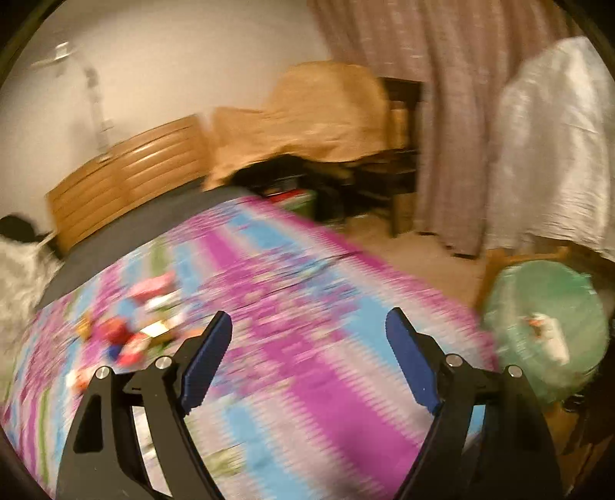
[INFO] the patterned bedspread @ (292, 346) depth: 314 millimeters
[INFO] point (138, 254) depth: 752 millimeters
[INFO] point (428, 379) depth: 67 millimeters
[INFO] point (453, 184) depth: 1045 millimeters
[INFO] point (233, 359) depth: 311 millimeters
